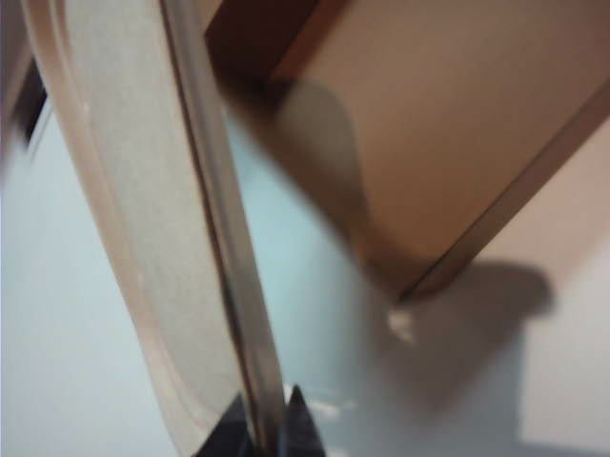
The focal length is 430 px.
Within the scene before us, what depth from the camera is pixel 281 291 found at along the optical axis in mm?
287

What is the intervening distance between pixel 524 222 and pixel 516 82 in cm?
7.0

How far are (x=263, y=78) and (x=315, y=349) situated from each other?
0.185m

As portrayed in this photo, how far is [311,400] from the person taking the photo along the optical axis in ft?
0.888

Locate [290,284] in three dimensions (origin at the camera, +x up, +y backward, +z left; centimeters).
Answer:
(-3.6, -28.4, 1.5)

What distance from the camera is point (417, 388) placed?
0.778 ft

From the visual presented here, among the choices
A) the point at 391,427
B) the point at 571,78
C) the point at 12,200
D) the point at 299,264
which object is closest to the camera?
the point at 571,78

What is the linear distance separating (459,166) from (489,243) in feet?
0.141

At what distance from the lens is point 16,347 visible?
1.500ft

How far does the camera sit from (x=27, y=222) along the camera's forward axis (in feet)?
1.509

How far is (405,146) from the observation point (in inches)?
9.67

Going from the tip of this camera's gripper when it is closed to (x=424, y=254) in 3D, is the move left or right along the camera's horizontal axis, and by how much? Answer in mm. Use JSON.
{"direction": "right", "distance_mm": 70}

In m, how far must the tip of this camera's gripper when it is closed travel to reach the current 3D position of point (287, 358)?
0.193

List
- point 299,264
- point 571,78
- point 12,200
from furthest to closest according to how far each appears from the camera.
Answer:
point 12,200 → point 299,264 → point 571,78

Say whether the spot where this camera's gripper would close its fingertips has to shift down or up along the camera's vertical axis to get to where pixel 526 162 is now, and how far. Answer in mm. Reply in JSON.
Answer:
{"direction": "up", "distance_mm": 71}

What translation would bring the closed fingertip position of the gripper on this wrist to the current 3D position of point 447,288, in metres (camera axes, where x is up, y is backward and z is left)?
(0.007, -0.137, -0.081)

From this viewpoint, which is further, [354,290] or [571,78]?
[354,290]

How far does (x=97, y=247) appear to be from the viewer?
394 mm

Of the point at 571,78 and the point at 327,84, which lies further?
the point at 327,84

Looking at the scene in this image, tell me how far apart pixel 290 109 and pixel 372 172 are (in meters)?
0.076

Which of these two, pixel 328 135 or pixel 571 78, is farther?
pixel 328 135

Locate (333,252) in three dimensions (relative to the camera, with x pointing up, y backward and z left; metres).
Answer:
(-0.014, -0.269, -0.012)

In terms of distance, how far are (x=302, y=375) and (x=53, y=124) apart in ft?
1.203

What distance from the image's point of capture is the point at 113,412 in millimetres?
368

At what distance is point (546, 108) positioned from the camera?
21.0 cm

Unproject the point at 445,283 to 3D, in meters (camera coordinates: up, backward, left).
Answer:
(-0.029, -0.231, -0.071)

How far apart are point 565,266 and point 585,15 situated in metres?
0.119
